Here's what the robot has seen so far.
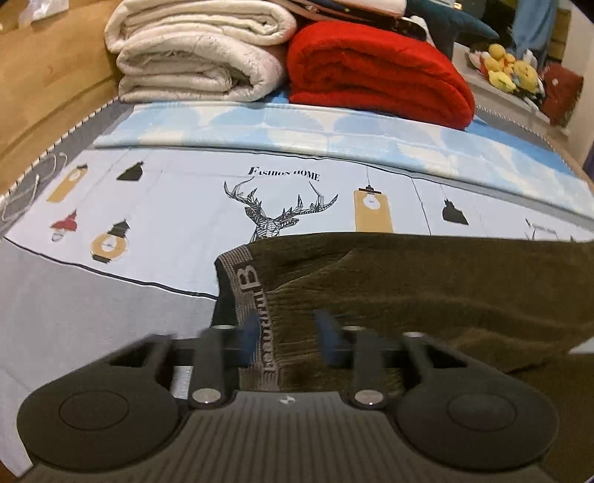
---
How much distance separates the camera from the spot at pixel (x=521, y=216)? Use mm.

The spot at pixel (x=521, y=216) sits 457 millimetres from the camera.

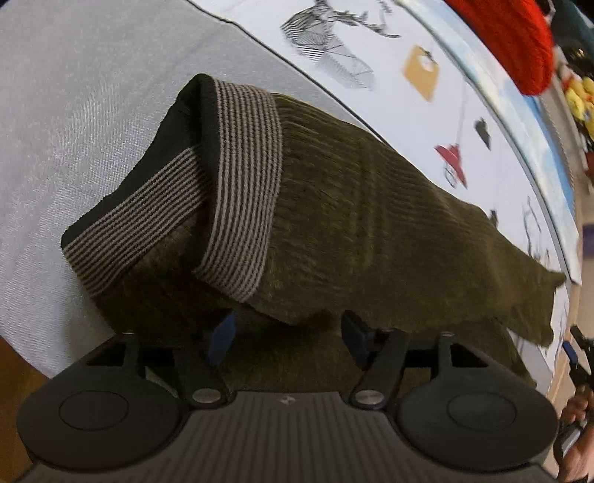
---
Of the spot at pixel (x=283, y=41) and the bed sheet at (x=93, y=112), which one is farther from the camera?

Of the bed sheet at (x=93, y=112) and the spot at pixel (x=283, y=41), the camera is farther from the spot at pixel (x=283, y=41).

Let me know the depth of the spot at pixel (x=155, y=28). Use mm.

Along the camera's viewing axis, the spot at pixel (x=155, y=28) is 166 millimetres out.

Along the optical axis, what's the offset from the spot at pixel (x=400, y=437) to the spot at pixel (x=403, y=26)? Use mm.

The front-to-back separation from the spot at pixel (x=400, y=437) back to the spot at pixel (x=403, y=26) is 256 millimetres.

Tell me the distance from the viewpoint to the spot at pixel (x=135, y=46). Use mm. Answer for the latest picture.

The camera sees the spot at pixel (x=135, y=46) at a depth of 160 millimetres.

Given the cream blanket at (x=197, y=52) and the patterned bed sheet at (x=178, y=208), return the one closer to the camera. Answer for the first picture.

The nearer to the camera, of the cream blanket at (x=197, y=52) and the patterned bed sheet at (x=178, y=208), is the patterned bed sheet.

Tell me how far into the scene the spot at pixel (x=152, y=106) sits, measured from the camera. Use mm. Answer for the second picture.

The range from the camera to the spot at pixel (x=152, y=106) is 170 millimetres.

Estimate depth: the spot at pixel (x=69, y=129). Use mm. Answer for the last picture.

The camera is separated from the spot at pixel (x=69, y=129) by 142 millimetres.

